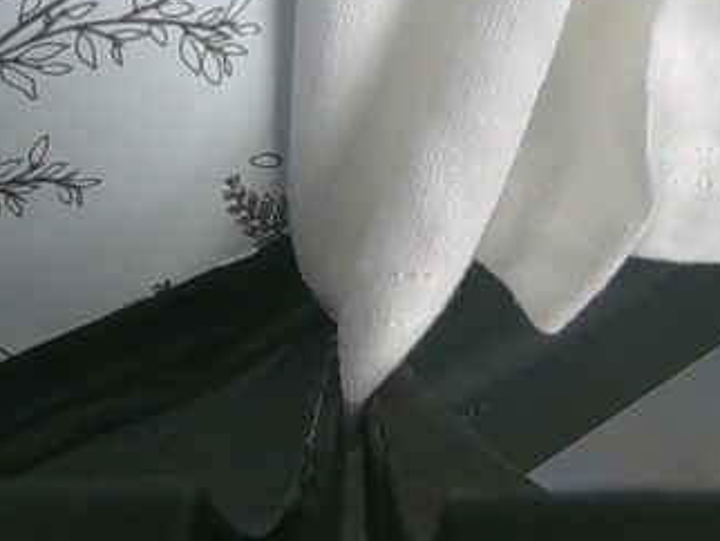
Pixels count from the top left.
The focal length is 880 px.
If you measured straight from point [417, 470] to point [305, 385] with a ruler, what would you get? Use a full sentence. Point [305, 385] lies at a distance from point [417, 470] of about 0.028 m.
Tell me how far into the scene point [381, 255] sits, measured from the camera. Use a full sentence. Looking through the camera, point [381, 255] is about 0.114 m away.
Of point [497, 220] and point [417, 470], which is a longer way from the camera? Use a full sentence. Of point [497, 220] and point [417, 470], the one with the larger depth is point [497, 220].
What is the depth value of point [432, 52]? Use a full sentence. The depth of point [432, 52] is 0.105 m.
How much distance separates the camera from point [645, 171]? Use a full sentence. Relative to the camera, point [645, 171] sits at a depth of 0.126 m.
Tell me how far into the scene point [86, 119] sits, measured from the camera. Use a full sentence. The camera sees point [86, 119] at a depth of 0.096 m.
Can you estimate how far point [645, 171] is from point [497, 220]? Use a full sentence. From point [497, 220] to point [645, 171] it is 0.025 m.
